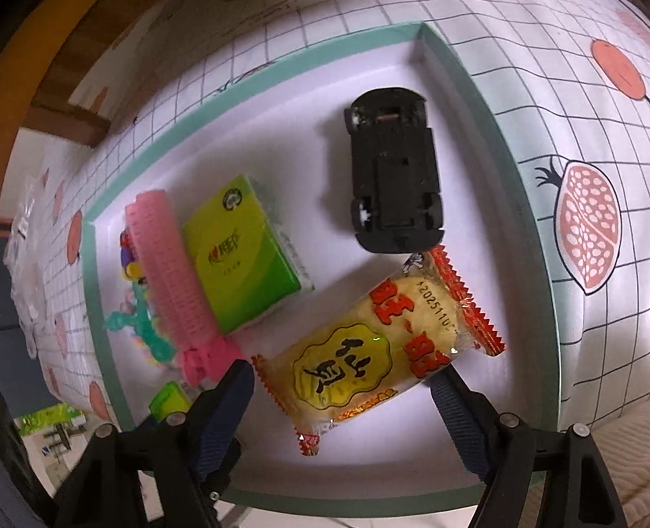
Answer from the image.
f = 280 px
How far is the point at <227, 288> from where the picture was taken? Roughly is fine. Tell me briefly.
It's roughly 14 cm from the lens.

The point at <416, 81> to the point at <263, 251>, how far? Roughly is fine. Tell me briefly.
It comes to 13 cm.

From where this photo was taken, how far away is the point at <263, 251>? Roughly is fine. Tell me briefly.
It's about 13 cm away.

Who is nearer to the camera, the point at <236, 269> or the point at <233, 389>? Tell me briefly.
The point at <233, 389> is closer to the camera.

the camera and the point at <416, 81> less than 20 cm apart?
Yes

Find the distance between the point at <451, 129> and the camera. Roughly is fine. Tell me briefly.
12 cm from the camera.

